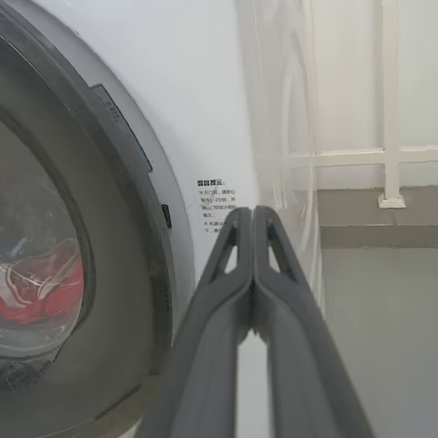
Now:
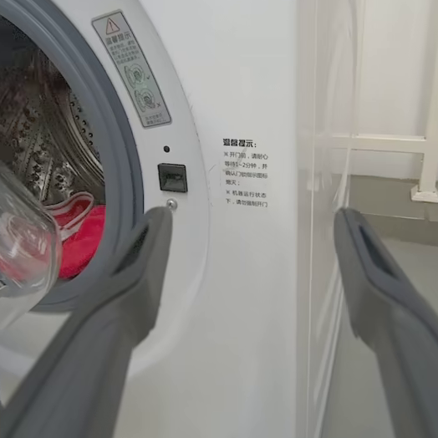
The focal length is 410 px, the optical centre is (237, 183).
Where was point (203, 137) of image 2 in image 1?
[181, 181]
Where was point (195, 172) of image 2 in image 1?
[176, 210]
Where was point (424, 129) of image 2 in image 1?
[381, 142]
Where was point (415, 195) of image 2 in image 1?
[382, 202]
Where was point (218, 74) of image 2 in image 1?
[188, 129]
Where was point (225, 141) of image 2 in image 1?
[199, 182]
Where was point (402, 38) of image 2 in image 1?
[351, 60]
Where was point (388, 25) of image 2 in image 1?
[337, 49]
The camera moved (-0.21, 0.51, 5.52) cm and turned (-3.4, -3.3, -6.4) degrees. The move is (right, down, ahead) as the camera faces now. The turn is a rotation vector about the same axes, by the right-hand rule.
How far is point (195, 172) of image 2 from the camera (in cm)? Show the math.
Match in image 1: (176, 210)
Lens distortion: small
Without the rotation = (176, 210) rotated by (3.4, 3.3, 6.4) degrees = (199, 180)
Parallax in y = 180 − 172 = 8 px, too small to triangulate
Depth ≈ 30.2 cm
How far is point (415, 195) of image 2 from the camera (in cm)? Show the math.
Match in image 1: (382, 202)
Lens distortion: small
Without the rotation = (382, 202) rotated by (3.4, 3.3, 6.4) degrees = (407, 196)
Parallax in x = 407 − 415 = -8 px, too small to triangulate
Depth ≈ 120.9 cm
